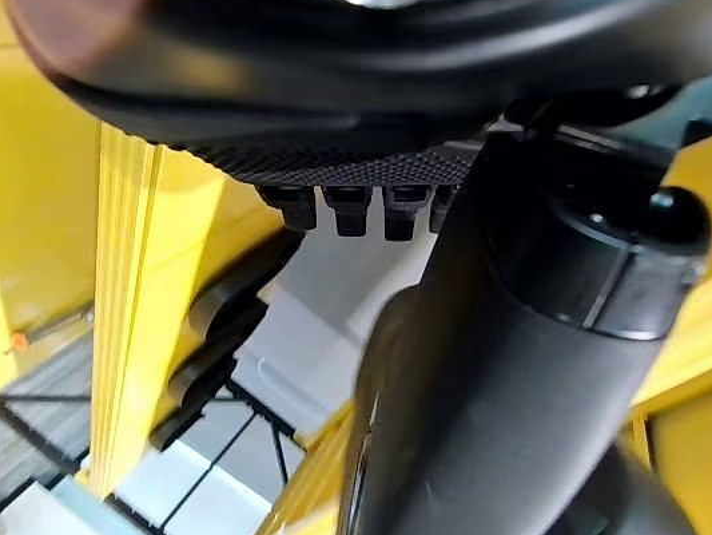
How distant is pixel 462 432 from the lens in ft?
0.205

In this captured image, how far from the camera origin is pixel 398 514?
7.4 centimetres

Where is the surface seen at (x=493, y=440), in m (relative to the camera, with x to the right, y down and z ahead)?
(0.021, 0.027, 0.061)

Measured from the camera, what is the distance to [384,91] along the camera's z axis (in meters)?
0.051

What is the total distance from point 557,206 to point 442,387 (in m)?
0.032

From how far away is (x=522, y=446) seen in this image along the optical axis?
0.060m

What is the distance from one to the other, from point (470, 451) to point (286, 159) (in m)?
0.067

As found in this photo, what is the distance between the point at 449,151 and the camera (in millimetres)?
79

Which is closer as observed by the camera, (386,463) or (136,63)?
(136,63)

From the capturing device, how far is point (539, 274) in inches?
1.99

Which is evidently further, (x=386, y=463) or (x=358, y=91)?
(x=386, y=463)

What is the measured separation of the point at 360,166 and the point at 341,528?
8.5cm

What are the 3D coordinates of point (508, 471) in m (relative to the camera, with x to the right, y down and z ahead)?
(0.024, 0.032, 0.063)

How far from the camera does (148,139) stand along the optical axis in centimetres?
7.1

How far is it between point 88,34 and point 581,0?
0.058m

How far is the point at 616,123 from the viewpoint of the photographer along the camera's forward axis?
5.1cm

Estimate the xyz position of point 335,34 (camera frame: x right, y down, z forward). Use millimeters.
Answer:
(-2, -27, 46)

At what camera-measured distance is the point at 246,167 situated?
91 millimetres

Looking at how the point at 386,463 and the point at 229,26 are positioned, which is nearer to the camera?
the point at 229,26

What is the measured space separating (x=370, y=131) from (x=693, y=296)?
10.68 inches

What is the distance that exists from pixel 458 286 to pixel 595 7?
0.118 feet
